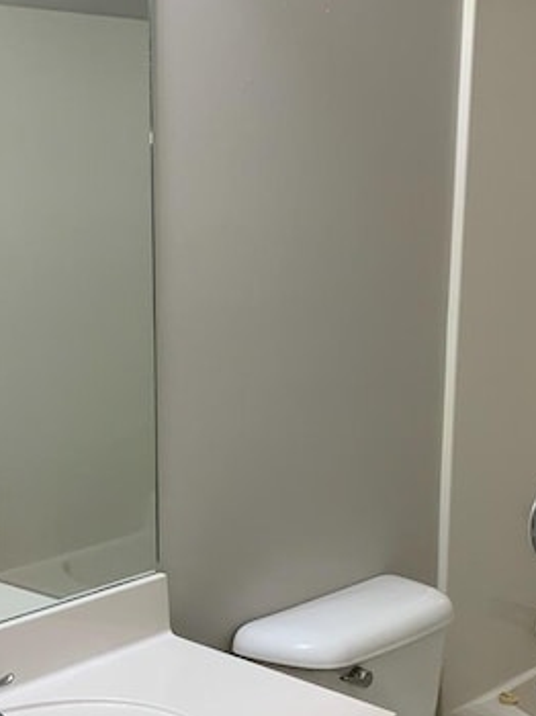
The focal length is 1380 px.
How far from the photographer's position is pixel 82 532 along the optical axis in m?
2.07

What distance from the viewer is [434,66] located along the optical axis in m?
2.55

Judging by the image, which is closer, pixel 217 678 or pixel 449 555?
pixel 217 678

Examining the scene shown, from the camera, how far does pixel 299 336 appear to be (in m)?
2.35

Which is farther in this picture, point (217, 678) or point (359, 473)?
point (359, 473)

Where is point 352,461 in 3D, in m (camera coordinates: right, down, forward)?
(0.15, 0.19, 2.49)

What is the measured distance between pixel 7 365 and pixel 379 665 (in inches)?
32.7

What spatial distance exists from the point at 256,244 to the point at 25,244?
16.6 inches

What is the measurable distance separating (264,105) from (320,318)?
372 millimetres

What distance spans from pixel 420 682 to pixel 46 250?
1.04 meters

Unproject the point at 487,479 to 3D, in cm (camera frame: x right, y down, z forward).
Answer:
(45, 25, 280)

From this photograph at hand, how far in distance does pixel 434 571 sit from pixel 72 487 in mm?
931

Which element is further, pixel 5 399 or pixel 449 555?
pixel 449 555

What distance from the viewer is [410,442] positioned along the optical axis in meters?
2.63

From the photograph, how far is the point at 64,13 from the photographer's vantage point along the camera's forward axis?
1979 mm

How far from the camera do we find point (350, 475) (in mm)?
2493

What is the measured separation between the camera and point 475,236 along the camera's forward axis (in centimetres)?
267

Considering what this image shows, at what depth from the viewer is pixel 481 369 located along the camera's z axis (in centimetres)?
274

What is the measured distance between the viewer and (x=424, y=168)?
2566 mm

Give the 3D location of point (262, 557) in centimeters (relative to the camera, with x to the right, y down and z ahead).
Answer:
(-1, 34, 233)

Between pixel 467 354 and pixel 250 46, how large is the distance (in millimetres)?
803
